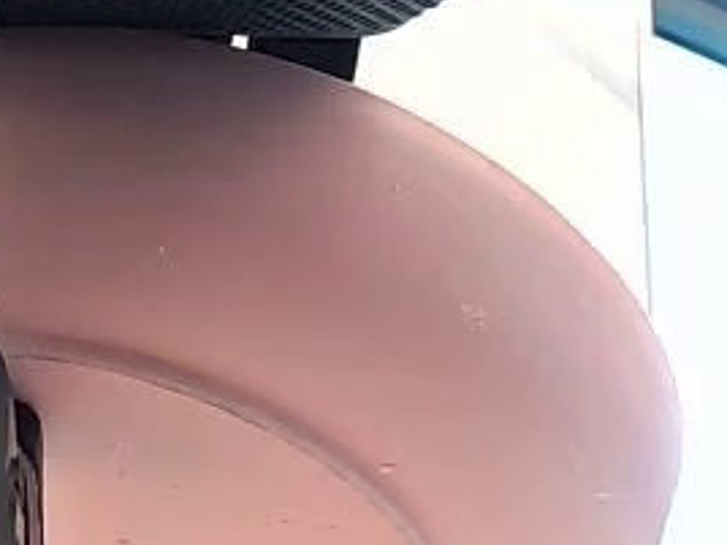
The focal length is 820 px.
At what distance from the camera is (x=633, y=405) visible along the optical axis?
0.417 feet

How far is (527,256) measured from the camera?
114mm

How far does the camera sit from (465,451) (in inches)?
4.62

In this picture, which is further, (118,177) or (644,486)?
(644,486)

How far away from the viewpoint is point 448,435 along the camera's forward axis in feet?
0.379

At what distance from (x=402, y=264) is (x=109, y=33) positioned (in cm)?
4.6

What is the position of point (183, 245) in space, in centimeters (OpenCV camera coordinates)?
(-2.2, -0.3, 9.7)

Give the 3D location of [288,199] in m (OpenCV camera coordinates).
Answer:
(-0.009, -0.009, 0.100)

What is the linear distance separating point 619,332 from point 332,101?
0.052 metres

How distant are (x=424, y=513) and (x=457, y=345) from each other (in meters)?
0.025

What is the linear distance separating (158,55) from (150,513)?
8.7 cm

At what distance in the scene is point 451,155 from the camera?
10.8cm

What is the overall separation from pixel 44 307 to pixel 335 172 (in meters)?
0.040

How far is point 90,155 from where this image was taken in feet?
0.310

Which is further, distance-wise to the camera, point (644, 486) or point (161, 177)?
point (644, 486)

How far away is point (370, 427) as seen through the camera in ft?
0.363

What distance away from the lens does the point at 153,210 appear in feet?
0.315

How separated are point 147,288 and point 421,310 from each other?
34 millimetres

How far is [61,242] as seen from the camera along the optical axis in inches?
3.77

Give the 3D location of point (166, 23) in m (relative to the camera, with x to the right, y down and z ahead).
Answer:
(-0.021, -0.027, 0.086)
